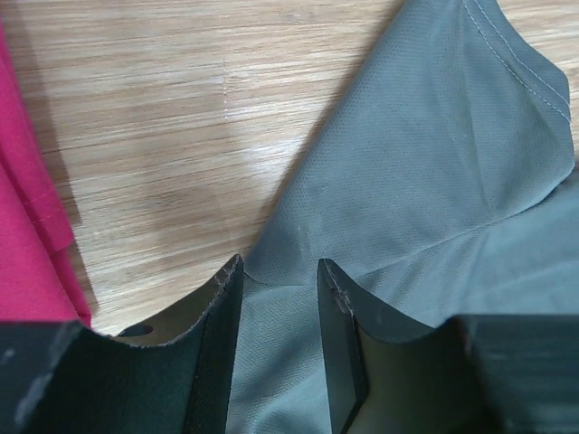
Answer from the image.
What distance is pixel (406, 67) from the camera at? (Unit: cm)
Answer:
Roughly 16.2 centimeters
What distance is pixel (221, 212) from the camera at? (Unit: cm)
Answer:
Roughly 15.2 centimeters
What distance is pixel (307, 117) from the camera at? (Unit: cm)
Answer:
Roughly 15.3 centimeters
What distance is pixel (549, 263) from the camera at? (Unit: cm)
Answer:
Roughly 24.9 centimeters
